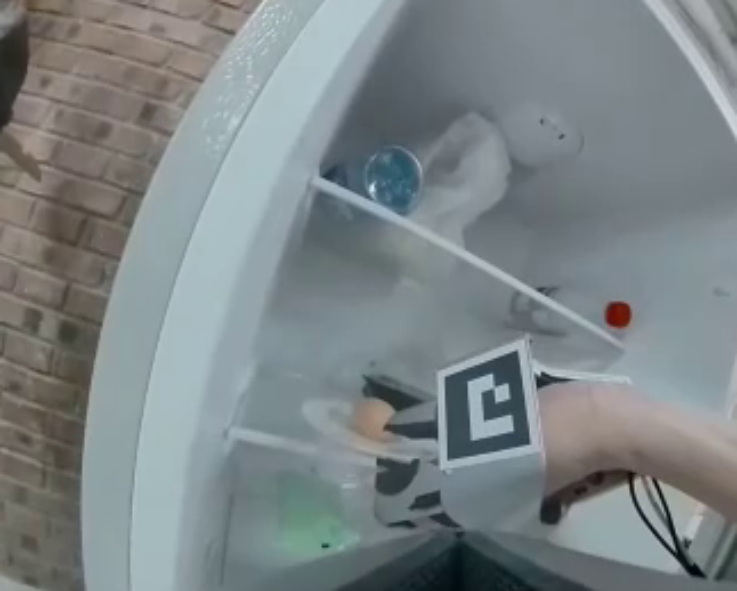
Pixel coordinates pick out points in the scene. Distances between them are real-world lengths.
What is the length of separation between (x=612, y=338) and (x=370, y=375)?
32.1 cm

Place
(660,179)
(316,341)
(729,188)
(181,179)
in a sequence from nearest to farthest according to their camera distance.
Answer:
(181,179) < (729,188) < (660,179) < (316,341)

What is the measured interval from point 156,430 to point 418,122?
46.8cm

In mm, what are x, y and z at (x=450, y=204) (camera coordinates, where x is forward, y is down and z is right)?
(407, -112, 94)

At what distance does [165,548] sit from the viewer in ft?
0.362

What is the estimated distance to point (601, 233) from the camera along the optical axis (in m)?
0.464

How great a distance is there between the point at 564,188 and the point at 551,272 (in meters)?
0.148

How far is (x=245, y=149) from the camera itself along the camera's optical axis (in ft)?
0.388

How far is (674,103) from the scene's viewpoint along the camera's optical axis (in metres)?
0.240

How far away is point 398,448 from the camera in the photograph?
26.0 cm

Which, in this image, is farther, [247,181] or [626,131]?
[626,131]

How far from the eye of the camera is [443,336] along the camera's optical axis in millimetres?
594

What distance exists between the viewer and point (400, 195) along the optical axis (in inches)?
12.05

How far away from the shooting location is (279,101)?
0.396ft

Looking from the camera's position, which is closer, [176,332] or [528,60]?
[176,332]

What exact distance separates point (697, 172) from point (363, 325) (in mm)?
509

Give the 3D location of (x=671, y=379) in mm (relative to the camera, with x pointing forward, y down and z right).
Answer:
(280, 83, 335)
